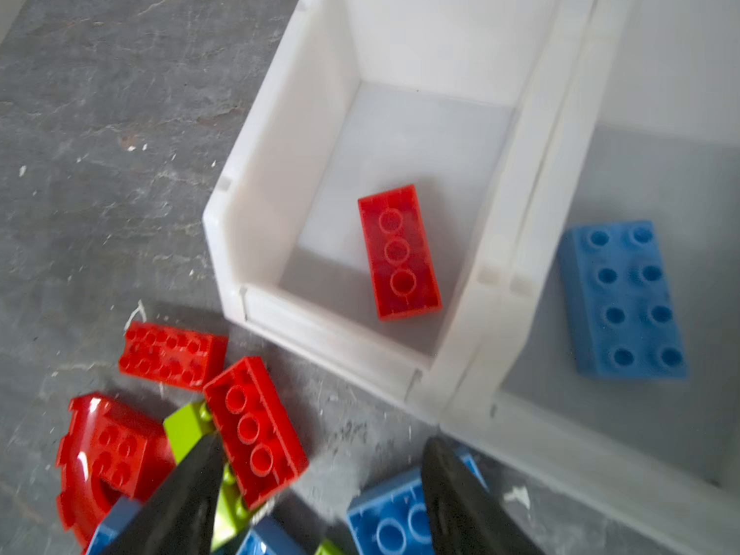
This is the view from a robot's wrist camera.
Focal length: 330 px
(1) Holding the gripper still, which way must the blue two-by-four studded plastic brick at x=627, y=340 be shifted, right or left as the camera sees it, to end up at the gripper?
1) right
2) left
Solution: 2
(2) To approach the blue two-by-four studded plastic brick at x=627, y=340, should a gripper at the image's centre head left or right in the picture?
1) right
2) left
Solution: 1
